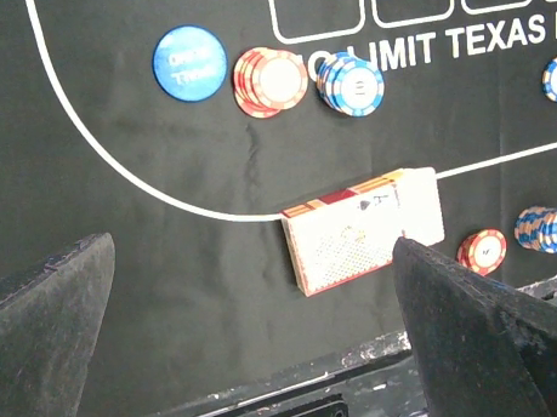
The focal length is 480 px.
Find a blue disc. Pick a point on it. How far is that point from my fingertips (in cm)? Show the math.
Where the fingertips would meet: pixel (252, 247), depth ≈ 14.9 cm
Blue disc: pixel (189, 57), depth ≈ 31.4 cm
Ahead = object depth - fingertip depth = 31.4 - 14.9 = 16.5 cm
Right of the fingertips ≈ -4.3 cm
Down from the fingertips ≈ -10.5 cm
Straight-line distance = √(ahead² + right² + down²) = √(16.5² + (-4.3)² + (-10.5)²) = 20.0 cm
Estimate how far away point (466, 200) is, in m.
0.411
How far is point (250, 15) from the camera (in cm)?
32.5
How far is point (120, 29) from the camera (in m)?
0.303
